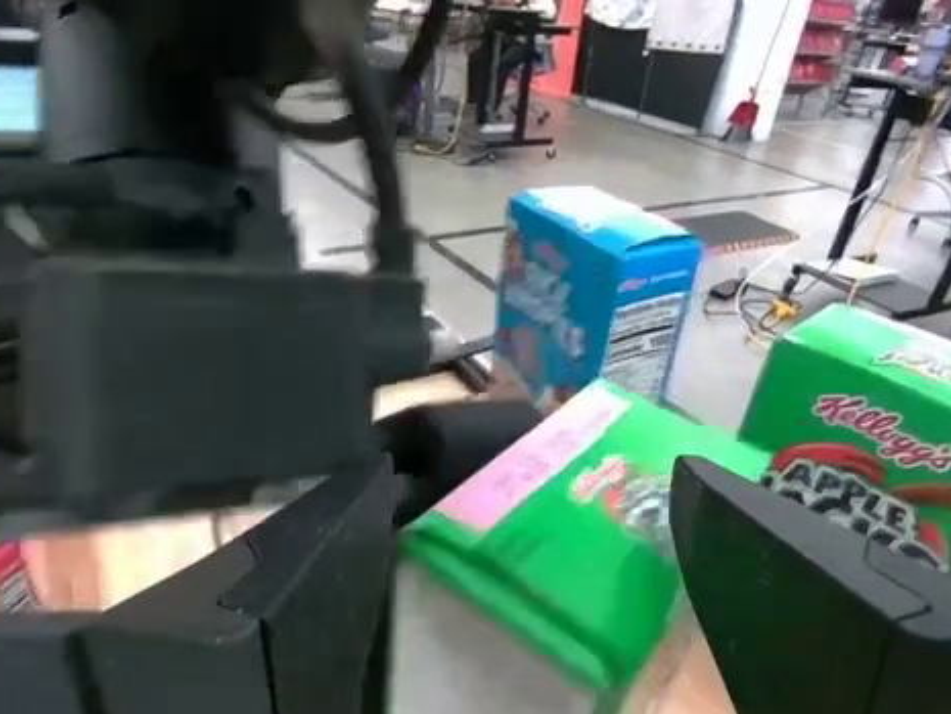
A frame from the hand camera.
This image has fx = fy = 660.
does moving the blue box @ [600, 258] to the green cereal box @ [587, 463] mean bringing it closer to the camera or farther from the camera?
Answer:
closer
Measured from the camera's view, what's the offset of the green cereal box @ [587, 463] from the pink label @ [532, 461] in left/right, up/down and forward/back? Report lengths in mm. Use signs: + is right and down and forward.
Answer:
+11, +0, -1
Name the horizontal side of the blue box @ [600, 258], as seen in the picture, where the gripper is.
Answer:
left
